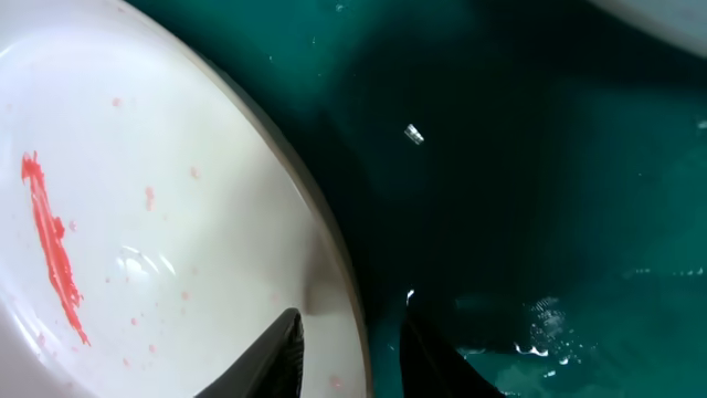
Tell me the distance from the camera to point (581,18). Report lengths in millimeters. Leave out the unit.
Answer:
67
Tell me the distance from the camera to point (688,140). Report lengths in millimeters. Leave out the unit.
Answer:
67
Tell me the distance from the camera to point (450,297). Report lengths in millimeters. Leave out the unit.
Answer:
92
